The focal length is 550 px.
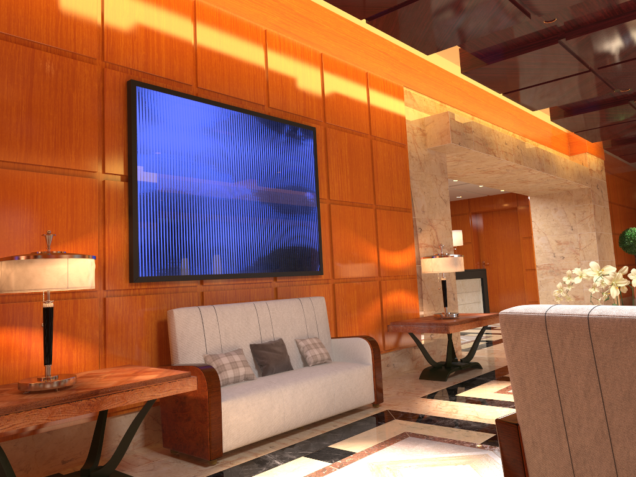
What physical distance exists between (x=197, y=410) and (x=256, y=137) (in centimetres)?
239

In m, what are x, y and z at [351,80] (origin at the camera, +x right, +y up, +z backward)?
(0.37, 1.50, -6.08)

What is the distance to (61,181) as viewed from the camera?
11.6ft

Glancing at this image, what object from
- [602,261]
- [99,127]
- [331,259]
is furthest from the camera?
[602,261]

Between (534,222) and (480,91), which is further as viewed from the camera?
(534,222)

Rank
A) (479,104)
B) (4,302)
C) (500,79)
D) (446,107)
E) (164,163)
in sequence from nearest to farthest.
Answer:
1. (4,302)
2. (164,163)
3. (500,79)
4. (446,107)
5. (479,104)

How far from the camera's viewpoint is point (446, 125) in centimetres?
711

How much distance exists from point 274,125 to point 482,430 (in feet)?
9.91

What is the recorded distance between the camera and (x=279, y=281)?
16.1 feet

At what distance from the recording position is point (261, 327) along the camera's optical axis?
429 cm

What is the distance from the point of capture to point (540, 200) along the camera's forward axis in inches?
485

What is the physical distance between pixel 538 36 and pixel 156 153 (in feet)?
12.8

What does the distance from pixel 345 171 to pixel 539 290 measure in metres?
8.20

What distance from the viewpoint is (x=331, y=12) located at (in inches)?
236

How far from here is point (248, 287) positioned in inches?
183

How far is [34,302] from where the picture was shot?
3.34m

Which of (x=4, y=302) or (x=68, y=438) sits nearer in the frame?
(x=4, y=302)

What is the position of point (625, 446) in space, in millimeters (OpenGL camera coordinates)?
(856, -639, -1530)

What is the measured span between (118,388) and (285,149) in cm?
283

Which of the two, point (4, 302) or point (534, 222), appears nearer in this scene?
point (4, 302)

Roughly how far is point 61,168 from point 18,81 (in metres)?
0.59

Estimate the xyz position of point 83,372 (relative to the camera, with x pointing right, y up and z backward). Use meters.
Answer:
(-1.41, -0.94, -3.31)

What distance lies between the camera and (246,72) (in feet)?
16.0
